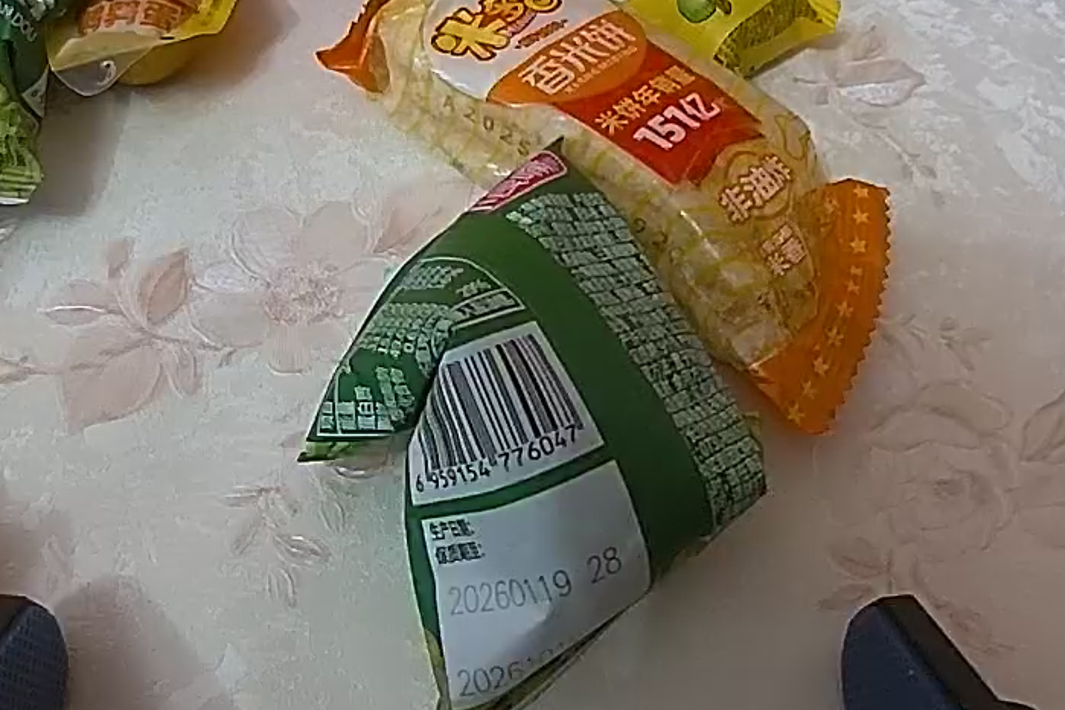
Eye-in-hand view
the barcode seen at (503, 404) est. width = 17 mm
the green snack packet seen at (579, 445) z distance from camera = 96 mm
